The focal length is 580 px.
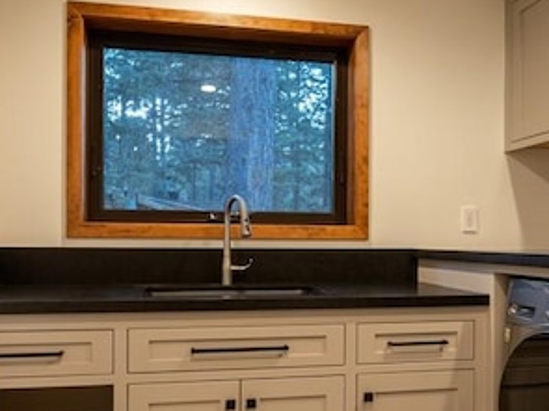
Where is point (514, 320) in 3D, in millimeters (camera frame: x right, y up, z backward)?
(738, -354, -1706)

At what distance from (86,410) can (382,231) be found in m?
1.35

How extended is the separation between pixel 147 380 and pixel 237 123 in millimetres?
1184

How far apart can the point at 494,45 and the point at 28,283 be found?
7.05 ft

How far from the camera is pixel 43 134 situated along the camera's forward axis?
2.24 meters

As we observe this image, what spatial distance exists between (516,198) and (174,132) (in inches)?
59.4

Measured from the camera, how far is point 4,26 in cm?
223

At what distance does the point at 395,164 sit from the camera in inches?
95.7

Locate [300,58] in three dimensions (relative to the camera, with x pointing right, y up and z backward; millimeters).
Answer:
(119, 631, -2517)

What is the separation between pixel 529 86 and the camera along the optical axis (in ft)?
7.67

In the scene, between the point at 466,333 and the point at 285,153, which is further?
the point at 285,153

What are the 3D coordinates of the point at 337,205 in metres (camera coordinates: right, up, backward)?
(0.28, 0.00, -2.49)

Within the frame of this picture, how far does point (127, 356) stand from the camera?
1.67 m

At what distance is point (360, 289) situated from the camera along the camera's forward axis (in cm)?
206

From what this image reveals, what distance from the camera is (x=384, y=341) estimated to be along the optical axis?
1781mm

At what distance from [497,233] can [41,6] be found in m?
2.06

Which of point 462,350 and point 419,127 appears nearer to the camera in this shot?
point 462,350

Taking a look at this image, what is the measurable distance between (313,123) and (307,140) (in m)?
0.08

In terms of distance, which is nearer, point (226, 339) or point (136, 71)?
point (226, 339)

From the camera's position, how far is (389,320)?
179cm

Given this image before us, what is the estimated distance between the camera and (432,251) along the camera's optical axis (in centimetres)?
221
